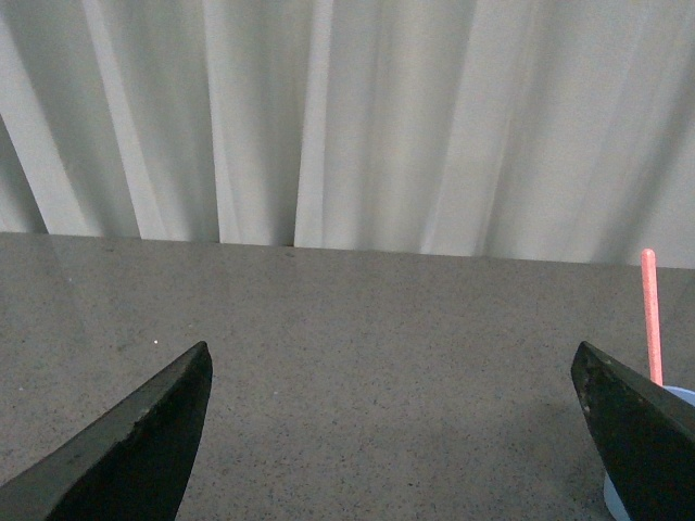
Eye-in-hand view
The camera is 33.6 centimeters above the work surface.
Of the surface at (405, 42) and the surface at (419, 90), the surface at (405, 42) is higher.
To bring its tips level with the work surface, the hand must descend 26.5 centimeters.
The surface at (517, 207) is 8.5 centimeters above the work surface.
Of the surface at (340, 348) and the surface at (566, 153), the surface at (340, 348) is lower.
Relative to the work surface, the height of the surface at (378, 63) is 27.4 centimeters.
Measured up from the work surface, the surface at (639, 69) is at 27.9 centimeters.
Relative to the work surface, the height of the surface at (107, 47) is 28.9 centimeters.
